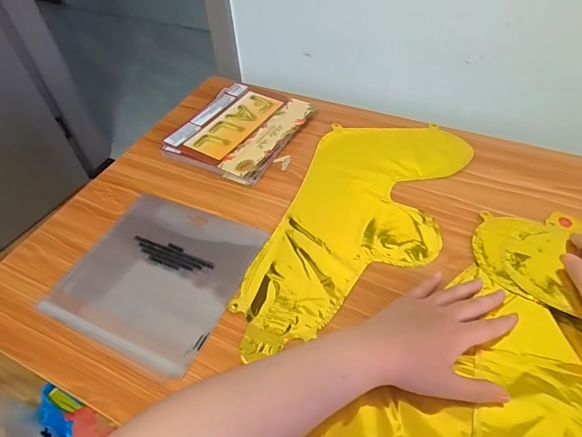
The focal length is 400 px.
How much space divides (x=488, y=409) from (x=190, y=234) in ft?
1.21

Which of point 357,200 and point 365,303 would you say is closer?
point 365,303

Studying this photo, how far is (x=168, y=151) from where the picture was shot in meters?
0.60

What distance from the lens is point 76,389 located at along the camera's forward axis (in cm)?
38.2

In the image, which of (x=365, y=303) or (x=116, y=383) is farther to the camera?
(x=365, y=303)

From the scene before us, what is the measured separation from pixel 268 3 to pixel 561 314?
0.83 meters

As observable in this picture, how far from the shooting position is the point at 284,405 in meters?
0.33

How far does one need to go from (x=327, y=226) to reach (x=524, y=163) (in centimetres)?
30.5

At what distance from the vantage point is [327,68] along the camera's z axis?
3.575 feet

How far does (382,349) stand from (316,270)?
5.22 inches

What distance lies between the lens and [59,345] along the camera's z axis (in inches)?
15.99

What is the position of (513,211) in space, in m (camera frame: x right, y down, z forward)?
(0.282, -0.009, 0.506)

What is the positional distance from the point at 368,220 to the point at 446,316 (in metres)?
0.16

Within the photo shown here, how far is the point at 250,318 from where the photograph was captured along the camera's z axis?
426mm

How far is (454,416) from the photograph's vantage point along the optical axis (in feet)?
1.17

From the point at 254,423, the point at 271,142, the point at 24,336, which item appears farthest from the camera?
the point at 271,142

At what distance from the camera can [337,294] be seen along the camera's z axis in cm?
44.1

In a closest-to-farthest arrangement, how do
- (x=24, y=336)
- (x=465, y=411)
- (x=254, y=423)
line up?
(x=254, y=423) < (x=465, y=411) < (x=24, y=336)

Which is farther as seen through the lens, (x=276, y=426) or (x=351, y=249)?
(x=351, y=249)

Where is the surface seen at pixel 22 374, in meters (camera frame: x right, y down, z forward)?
(-0.854, 0.496, 1.270)

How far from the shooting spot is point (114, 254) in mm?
488

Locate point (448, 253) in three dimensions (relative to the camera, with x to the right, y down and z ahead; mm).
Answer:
(184, 41, 466)

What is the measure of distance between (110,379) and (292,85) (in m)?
0.86
